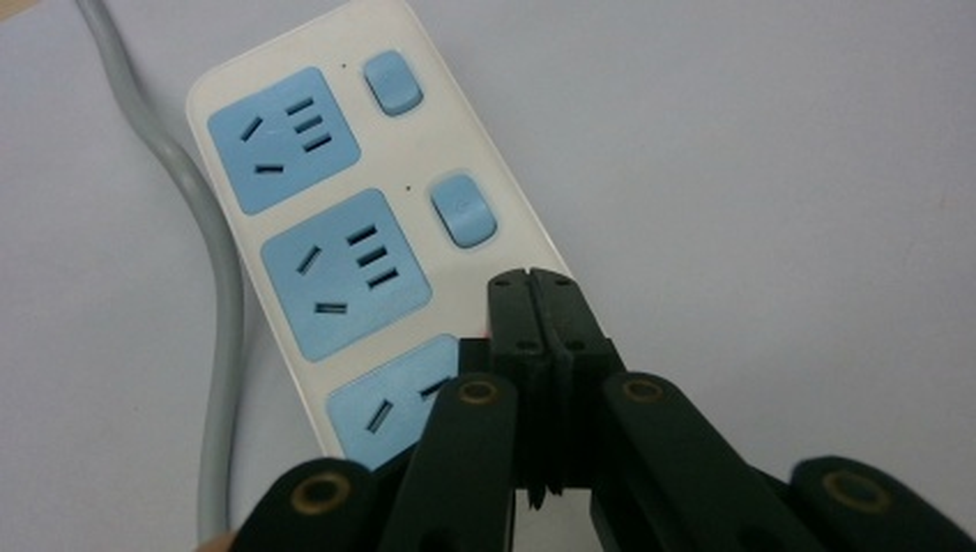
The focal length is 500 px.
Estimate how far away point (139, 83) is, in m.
0.175
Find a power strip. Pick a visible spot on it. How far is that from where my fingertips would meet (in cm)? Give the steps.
Where the fingertips would meet: at (533, 304), depth ≈ 11.2 cm
Power strip: at (378, 210), depth ≈ 12.6 cm
Forward = object depth - fingertip depth = 12.6 - 11.2 = 1.4 cm
Right of the fingertips ≈ -3.8 cm
Down from the fingertips ≈ -2.3 cm
Total distance = sqrt(forward^2 + right^2 + down^2) = sqrt(1.4^2 + (-3.8)^2 + (-2.3)^2) = 4.7 cm
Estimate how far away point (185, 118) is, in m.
0.171
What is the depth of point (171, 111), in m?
0.172
